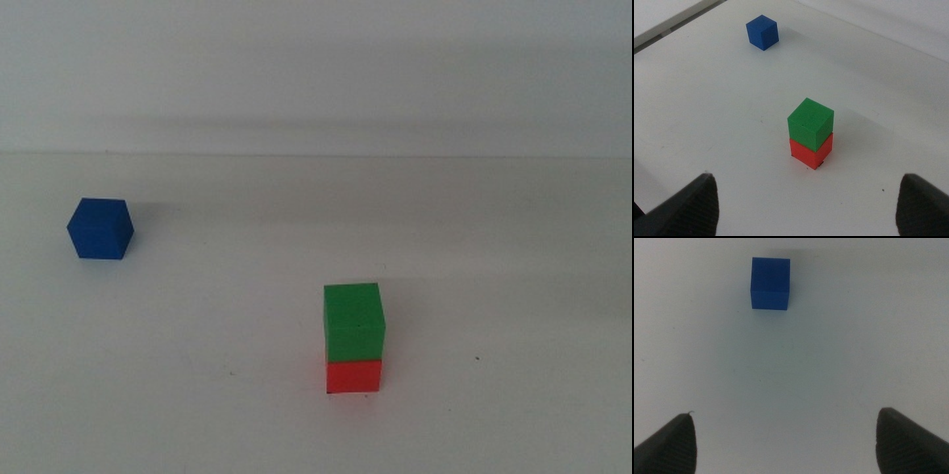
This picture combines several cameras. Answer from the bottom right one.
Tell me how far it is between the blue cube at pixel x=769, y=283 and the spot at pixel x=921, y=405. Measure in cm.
My estimate is 24.8 centimetres.
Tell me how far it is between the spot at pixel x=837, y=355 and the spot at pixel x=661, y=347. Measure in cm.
My estimate is 23.3 centimetres.
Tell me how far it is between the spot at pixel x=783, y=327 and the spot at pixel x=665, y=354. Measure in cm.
My estimate is 16.0 centimetres.
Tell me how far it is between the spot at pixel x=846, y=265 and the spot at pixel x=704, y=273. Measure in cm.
My estimate is 20.9 centimetres.
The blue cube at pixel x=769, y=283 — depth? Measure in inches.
Roughly 14.6 inches from the viewpoint.
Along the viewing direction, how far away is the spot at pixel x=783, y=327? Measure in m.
Close to 0.408 metres.
